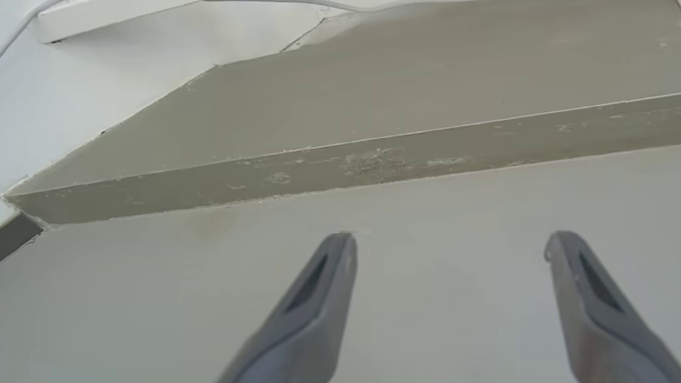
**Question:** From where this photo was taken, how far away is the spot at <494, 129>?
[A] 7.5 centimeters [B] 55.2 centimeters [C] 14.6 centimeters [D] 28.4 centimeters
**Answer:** [B] 55.2 centimeters

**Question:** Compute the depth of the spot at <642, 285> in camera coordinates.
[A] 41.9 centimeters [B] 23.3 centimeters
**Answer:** [A] 41.9 centimeters

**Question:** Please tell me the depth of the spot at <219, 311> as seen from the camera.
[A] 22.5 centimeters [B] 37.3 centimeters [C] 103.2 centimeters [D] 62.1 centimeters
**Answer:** [D] 62.1 centimeters

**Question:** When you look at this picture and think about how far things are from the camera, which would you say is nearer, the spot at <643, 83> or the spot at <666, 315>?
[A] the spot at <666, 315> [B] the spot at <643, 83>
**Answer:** [A] the spot at <666, 315>

